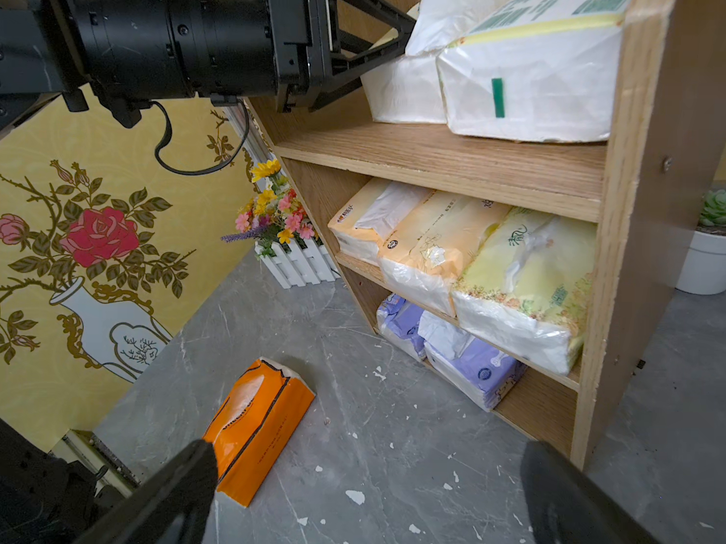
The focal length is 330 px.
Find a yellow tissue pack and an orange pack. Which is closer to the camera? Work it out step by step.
Yellow tissue pack: at (521, 290), depth ≈ 23.9 cm
Orange pack: at (269, 399), depth ≈ 44.0 cm
Depths: 23.9 < 44.0
Answer: yellow tissue pack
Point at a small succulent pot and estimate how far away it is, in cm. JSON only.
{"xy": [721, 256], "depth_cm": 37.0}
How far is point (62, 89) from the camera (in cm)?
18.9
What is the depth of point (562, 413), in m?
0.365
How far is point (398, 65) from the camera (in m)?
0.235
